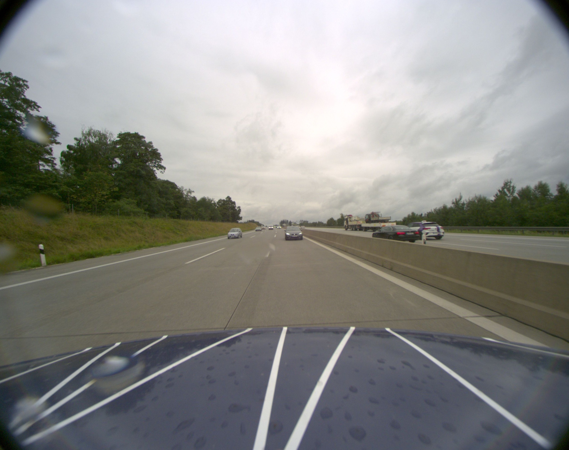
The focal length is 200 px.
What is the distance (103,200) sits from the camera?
3539cm

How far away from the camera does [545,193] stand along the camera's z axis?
45943 millimetres

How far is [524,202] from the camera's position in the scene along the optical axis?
1921 inches

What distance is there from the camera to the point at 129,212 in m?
32.3

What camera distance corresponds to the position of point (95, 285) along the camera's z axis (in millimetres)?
6421

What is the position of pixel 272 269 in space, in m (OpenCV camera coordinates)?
(-0.51, 1.61, 7.71)

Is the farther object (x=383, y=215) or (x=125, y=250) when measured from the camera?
(x=383, y=215)

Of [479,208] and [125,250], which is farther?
[479,208]

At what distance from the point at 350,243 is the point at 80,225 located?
76.6ft

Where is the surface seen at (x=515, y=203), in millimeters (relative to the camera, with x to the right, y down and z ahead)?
(56948, -5865, 49505)

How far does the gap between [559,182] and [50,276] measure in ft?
259

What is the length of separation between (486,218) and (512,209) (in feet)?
21.3

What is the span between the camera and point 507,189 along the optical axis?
175 ft

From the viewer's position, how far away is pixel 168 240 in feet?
85.8

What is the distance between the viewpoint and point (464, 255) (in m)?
9.44

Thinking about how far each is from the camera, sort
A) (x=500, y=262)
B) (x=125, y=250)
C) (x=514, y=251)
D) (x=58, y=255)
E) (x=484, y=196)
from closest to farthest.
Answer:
(x=500, y=262) < (x=514, y=251) < (x=58, y=255) < (x=125, y=250) < (x=484, y=196)

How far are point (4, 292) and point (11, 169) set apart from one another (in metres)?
25.4

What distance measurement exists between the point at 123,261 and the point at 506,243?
78.4 ft

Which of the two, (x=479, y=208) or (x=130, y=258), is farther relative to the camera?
(x=479, y=208)

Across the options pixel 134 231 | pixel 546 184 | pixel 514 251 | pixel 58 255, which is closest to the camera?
pixel 514 251

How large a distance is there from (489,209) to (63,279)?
79699mm

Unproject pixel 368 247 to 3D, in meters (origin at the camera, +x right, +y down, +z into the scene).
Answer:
(3.37, 0.82, 8.15)

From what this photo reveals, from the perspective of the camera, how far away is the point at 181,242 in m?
23.9
